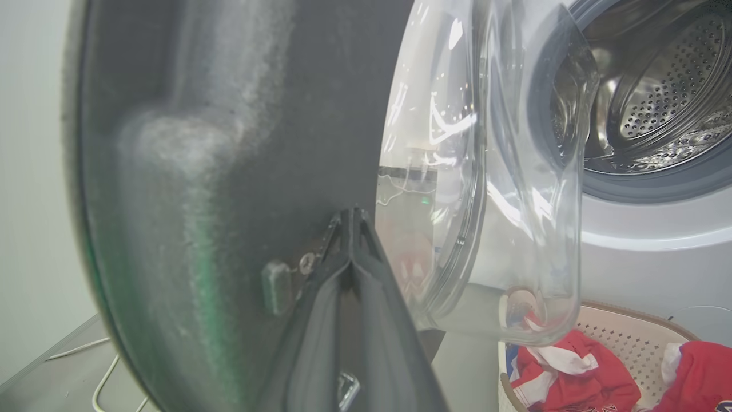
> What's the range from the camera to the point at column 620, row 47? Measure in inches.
24.2 inches from the camera.
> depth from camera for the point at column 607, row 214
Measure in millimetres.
Approximately 460 millimetres.
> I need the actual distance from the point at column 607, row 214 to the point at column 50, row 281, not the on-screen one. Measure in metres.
About 1.178 metres, straight-line.
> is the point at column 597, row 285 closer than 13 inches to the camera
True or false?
False
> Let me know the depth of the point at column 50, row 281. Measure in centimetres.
62.4 centimetres.
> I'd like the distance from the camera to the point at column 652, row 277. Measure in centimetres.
Roughly 46.1 centimetres from the viewpoint.
